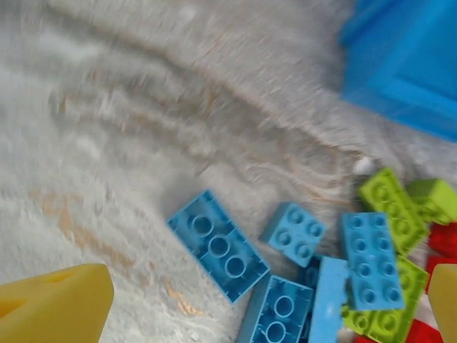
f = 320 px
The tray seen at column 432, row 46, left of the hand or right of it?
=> Right.
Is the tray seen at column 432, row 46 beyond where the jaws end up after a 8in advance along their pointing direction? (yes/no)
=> Yes.
